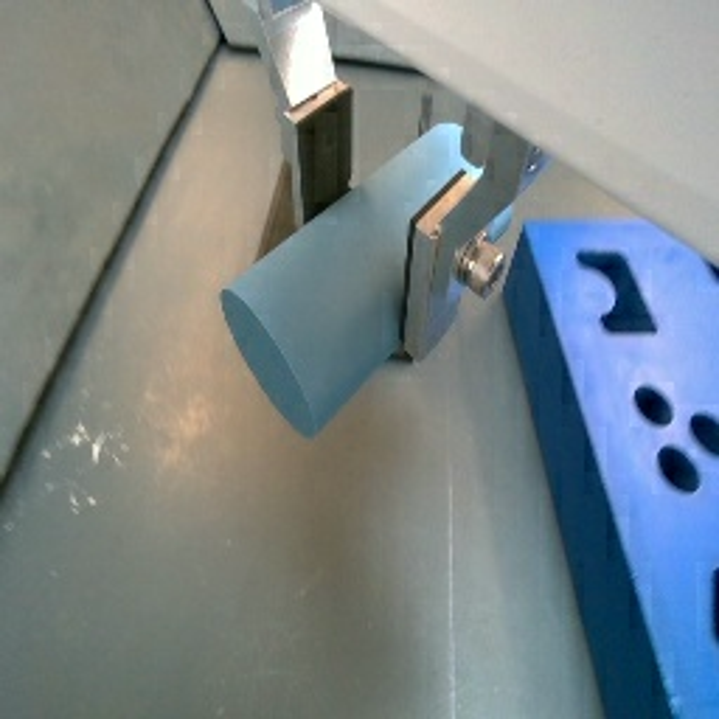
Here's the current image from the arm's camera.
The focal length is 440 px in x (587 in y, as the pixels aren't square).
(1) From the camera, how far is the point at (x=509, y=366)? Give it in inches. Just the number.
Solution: 11.4
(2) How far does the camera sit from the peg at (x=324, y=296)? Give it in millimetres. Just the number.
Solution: 129
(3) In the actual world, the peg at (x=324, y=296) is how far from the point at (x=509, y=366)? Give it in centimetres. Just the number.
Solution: 19.7
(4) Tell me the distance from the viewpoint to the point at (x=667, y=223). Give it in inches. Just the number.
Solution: 2.4
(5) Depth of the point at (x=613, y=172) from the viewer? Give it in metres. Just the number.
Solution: 0.062
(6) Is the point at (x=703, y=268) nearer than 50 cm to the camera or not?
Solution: Yes
